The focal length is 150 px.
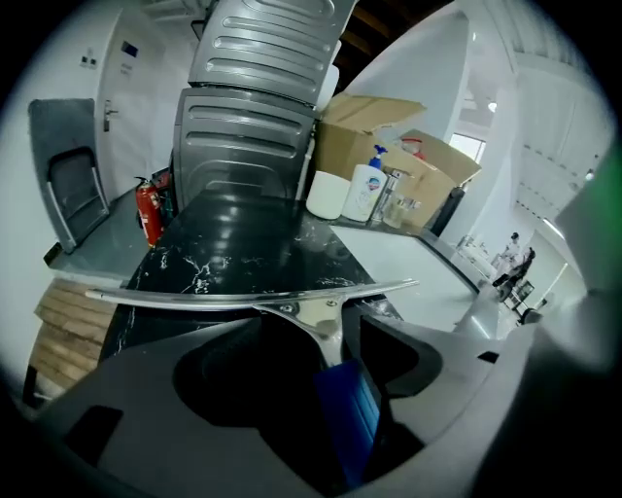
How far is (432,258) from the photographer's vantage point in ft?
1.359

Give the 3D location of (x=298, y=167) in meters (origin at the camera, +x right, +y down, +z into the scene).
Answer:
(-0.054, -0.359, 0.608)

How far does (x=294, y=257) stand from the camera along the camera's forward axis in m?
0.163

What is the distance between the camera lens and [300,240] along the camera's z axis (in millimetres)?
194

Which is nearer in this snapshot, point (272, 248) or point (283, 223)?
point (272, 248)

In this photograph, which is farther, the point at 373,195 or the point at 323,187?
the point at 373,195

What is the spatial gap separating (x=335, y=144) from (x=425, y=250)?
518 mm

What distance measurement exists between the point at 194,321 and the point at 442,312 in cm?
35.2

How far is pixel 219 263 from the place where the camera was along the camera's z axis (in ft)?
0.514

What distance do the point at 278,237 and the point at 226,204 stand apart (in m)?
0.131

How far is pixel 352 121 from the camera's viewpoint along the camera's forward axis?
42.2 centimetres

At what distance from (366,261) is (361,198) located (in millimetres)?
193

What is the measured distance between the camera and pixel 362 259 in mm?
264

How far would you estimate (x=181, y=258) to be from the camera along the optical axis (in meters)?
0.142

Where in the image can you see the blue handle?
[352,413]

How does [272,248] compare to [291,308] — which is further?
[272,248]

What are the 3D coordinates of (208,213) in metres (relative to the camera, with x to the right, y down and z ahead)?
(-0.169, -0.057, 0.210)

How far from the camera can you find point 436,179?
0.467m
